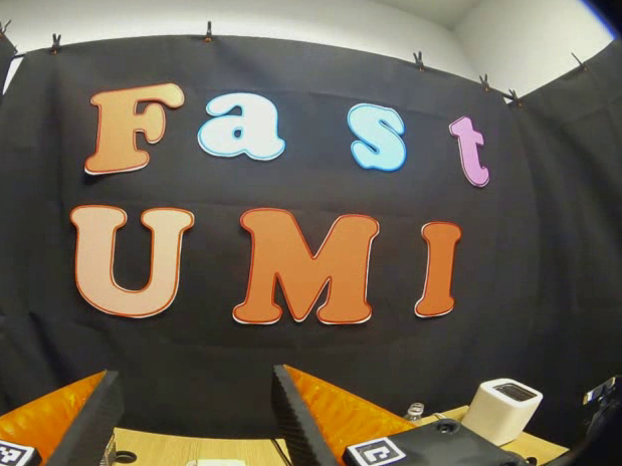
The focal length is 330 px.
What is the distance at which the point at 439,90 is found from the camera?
102.6 centimetres

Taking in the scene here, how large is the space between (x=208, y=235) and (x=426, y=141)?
73.4cm

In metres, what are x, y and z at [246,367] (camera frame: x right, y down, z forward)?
(-0.129, 0.362, 0.696)

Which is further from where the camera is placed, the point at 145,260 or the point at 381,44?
the point at 381,44

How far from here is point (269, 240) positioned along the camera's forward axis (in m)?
0.741

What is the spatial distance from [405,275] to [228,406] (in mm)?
582

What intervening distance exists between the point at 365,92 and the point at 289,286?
0.699 meters

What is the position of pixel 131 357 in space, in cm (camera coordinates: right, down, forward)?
(-40.0, 34.7, 62.3)

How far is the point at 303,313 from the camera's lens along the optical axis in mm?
743

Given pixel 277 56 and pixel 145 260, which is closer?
pixel 145 260

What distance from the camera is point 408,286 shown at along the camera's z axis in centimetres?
83.9

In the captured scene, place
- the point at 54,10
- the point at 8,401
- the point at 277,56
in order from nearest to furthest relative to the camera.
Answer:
the point at 8,401
the point at 277,56
the point at 54,10

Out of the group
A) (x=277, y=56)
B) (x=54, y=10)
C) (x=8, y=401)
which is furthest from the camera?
(x=54, y=10)

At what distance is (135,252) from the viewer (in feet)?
2.175

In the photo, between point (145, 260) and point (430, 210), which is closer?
point (145, 260)

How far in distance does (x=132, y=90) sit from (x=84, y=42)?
1.301 feet

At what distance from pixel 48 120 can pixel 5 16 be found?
87.39 inches

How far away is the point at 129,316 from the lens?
0.635 meters

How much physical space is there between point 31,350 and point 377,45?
1915 mm

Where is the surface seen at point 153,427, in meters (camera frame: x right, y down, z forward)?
(-0.343, 0.578, 0.611)

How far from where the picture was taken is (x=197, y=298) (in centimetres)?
68.4

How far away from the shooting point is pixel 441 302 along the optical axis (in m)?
0.871

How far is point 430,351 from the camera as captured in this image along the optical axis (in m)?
0.843
